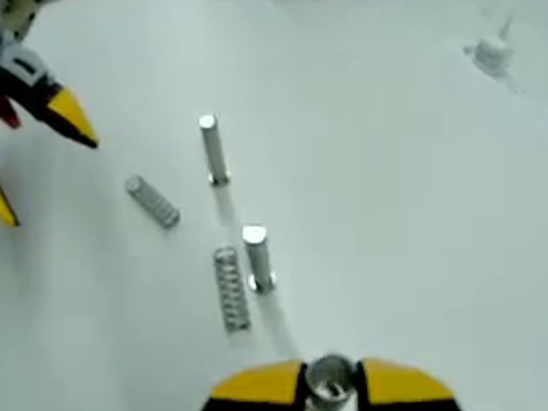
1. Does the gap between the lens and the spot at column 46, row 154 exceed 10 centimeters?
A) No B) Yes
B)
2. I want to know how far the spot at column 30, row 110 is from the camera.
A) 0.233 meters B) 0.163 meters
A)
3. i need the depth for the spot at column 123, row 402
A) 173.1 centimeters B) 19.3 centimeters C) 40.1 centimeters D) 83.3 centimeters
B)
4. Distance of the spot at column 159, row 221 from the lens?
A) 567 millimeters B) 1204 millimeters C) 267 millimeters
C)
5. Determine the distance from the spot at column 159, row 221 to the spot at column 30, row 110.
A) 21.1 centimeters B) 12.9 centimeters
B)
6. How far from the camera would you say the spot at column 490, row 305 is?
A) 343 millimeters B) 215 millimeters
B)
